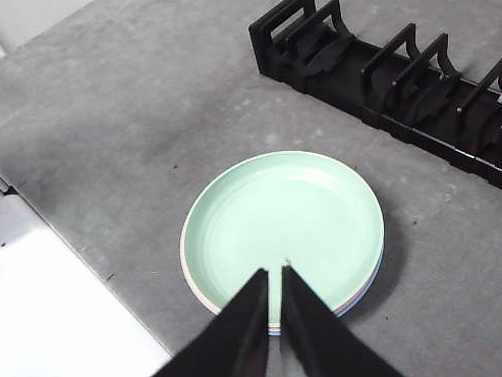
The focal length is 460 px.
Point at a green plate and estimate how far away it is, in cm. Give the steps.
Position in the image: (297, 209)
Edges: (184, 268), (380, 211)
Apparent size = √((380 − 184)² + (268 − 211)²) = 204 px
Physical size ≈ 20.1 cm
Depth = focal length × physical size ÷ apparent size = 460 × 20.1 ÷ 204 = 45.3 cm
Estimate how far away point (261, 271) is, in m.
0.124
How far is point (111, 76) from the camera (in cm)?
73.7
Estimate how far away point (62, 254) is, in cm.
53.2
